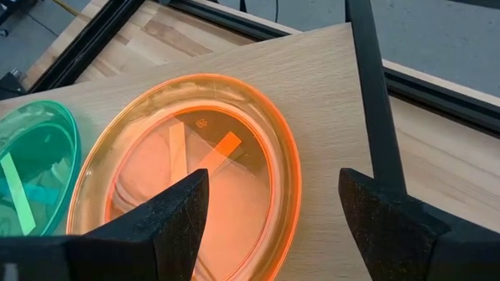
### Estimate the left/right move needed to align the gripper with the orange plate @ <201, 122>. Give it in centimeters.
Roughly 4.6 centimeters left.

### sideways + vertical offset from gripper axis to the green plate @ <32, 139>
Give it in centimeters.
It's 21.7 centimeters left and 4.0 centimeters down.

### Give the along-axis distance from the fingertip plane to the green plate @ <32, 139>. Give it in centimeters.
Approximately 13.7 centimeters.

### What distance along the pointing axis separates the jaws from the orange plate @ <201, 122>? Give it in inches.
Around 3.5 inches forward.

